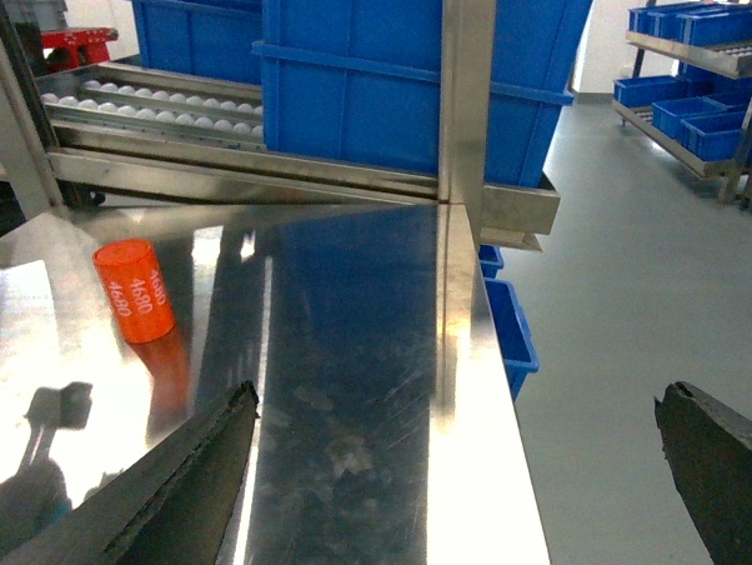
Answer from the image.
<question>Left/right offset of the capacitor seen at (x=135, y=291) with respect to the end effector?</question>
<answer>Left: 24.4 cm</answer>
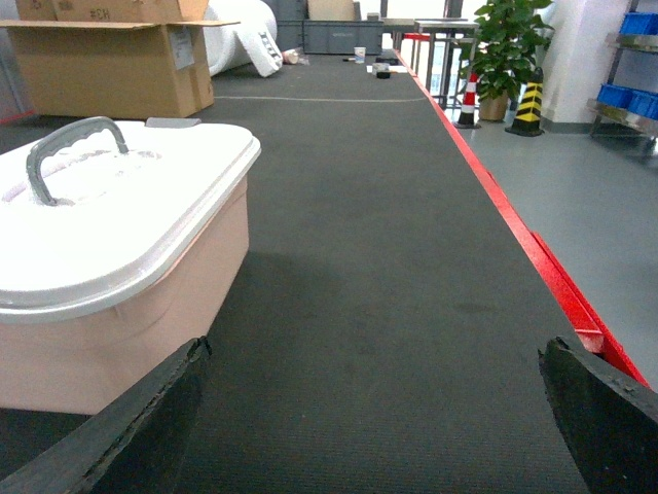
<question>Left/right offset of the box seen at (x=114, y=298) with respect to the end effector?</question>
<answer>Left: 13.6 cm</answer>
